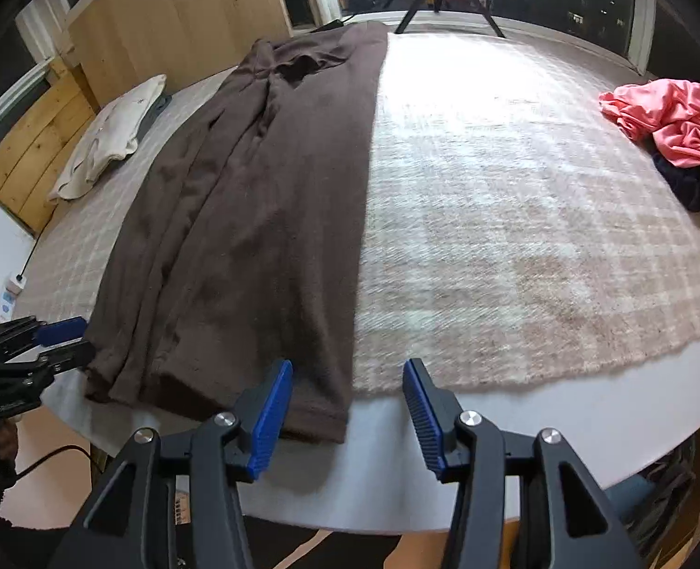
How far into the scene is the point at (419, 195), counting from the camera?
~156 millimeters
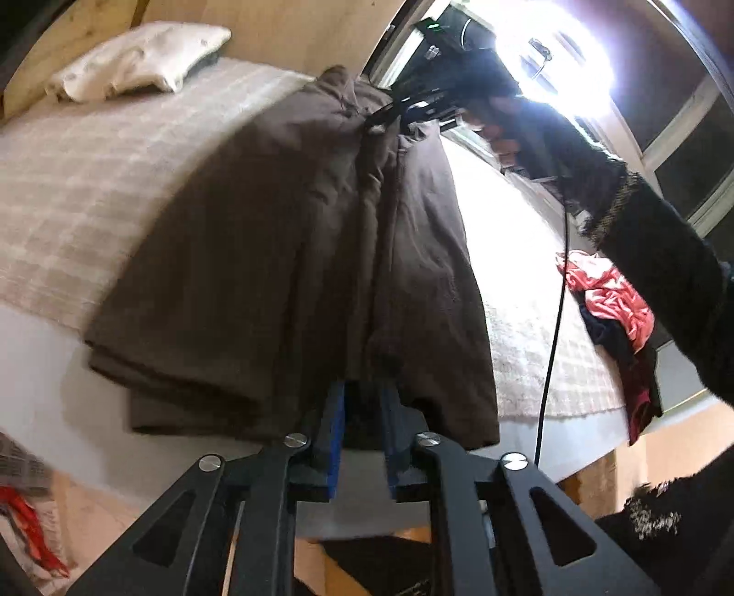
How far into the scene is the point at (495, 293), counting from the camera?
~265 millimeters
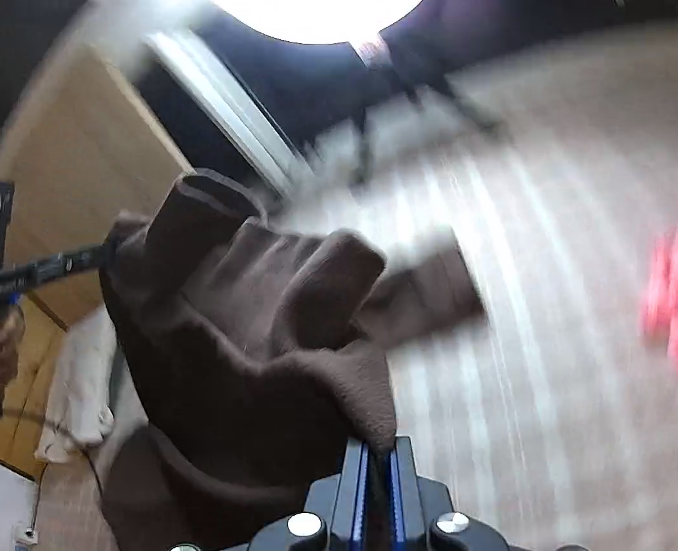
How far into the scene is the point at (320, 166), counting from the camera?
~615 millimeters
